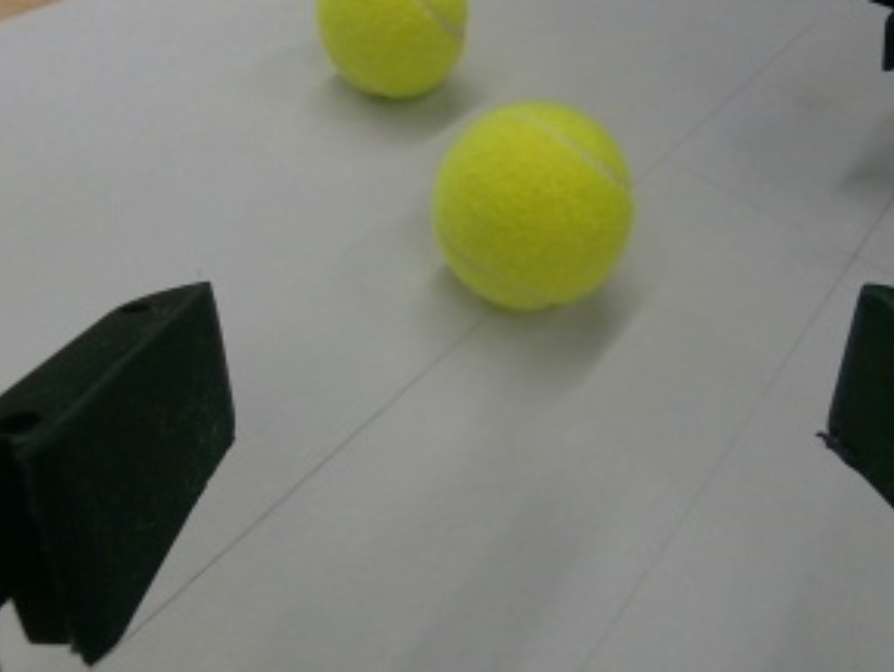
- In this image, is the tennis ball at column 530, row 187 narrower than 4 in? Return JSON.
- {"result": true}
